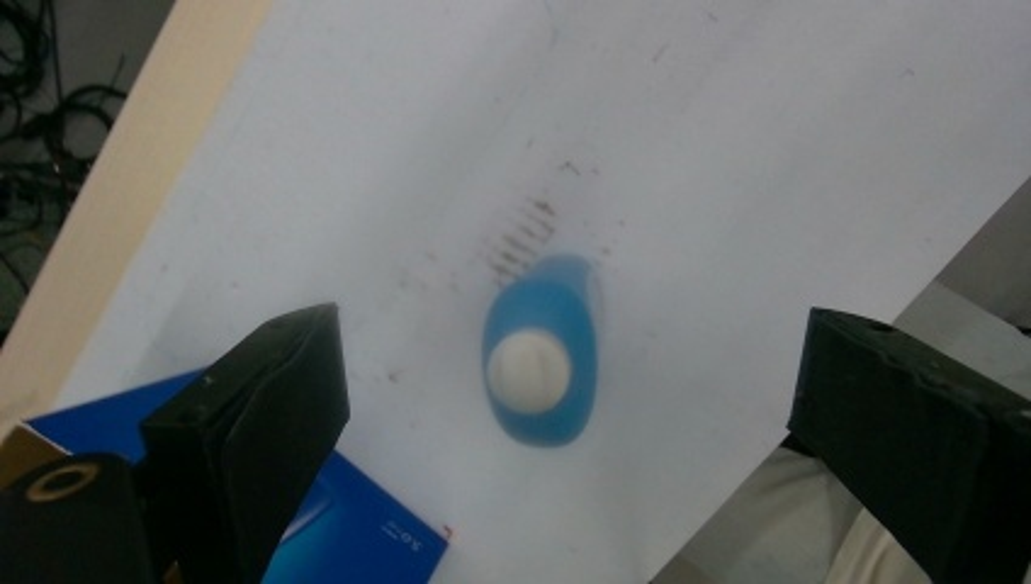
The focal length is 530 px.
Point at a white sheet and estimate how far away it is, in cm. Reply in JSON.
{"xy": [755, 156], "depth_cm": 35.7}
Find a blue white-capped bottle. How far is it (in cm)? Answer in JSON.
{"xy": [543, 354], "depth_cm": 20.3}
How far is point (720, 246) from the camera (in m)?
0.368
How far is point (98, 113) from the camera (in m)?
1.222
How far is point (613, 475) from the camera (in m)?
0.402
